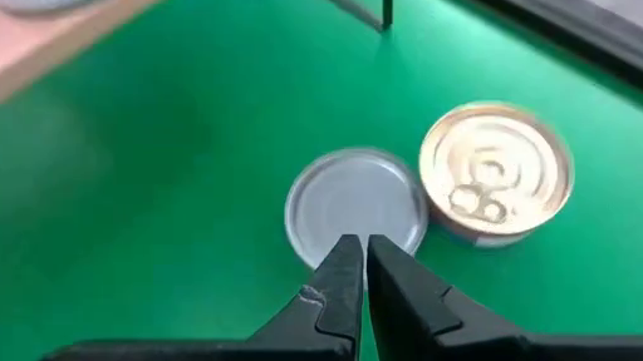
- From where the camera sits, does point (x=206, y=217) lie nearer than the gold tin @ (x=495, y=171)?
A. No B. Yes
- A
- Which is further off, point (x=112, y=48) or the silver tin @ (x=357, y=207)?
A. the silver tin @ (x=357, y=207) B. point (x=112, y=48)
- B
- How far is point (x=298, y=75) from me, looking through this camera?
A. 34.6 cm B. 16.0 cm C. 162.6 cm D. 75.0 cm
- A
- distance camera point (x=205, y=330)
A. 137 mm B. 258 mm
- B
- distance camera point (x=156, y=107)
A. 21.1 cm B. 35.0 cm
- B
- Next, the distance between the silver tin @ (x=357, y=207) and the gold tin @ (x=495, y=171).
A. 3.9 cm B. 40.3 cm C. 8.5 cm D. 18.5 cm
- C
